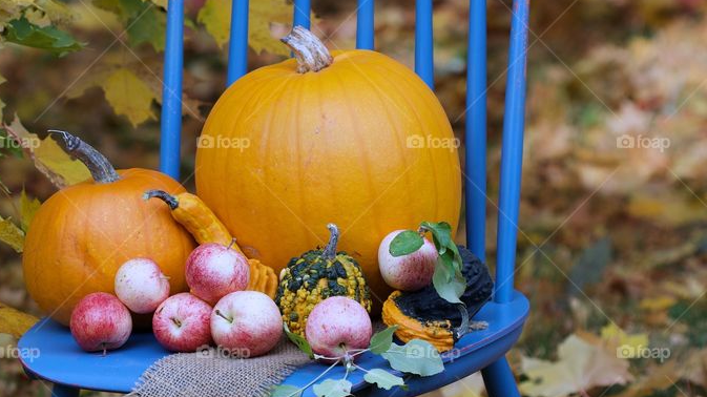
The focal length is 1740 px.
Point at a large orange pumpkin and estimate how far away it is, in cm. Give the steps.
Pixel: (328, 155)
Endpoints: (198, 160), (456, 149)
Apparent size = sqrt((456 - 198)^2 + (160 - 149)^2) = 258 px
Physical size: about 22.7 cm
Depth = focal length * physical size / apparent size = 1740 * 22.7 / 258 = 153.1 cm
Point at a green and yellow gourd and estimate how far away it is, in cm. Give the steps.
Pixel: (319, 281)
Endpoints: (279, 308), (355, 259)
Apparent size = sqrt((355 - 279)^2 + (308 - 259)^2) = 90 px
Physical size: about 7.4 cm
Depth = focal length * physical size / apparent size = 1740 * 7.4 / 90 = 143.1 cm
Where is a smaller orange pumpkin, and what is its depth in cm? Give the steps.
Pixel: (99, 233)
Endpoints: (27, 284), (174, 181)
Apparent size = sqrt((174 - 27)^2 + (284 - 181)^2) = 179 px
Physical size: about 15.7 cm
Depth = focal length * physical size / apparent size = 1740 * 15.7 / 179 = 152.6 cm
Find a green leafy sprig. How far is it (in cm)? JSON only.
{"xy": [342, 387], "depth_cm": 132.7}
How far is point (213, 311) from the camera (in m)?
1.433
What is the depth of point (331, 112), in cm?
151.7
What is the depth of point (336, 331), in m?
1.375
